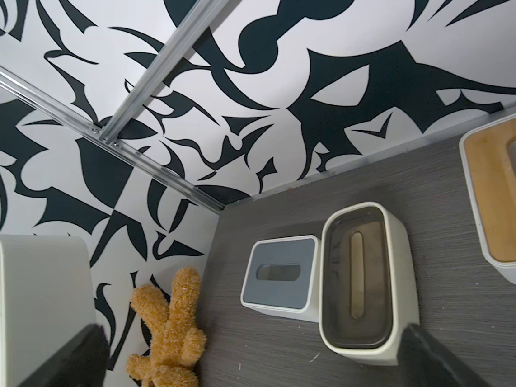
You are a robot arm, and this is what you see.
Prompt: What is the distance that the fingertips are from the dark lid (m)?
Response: Looks like 0.375 m.

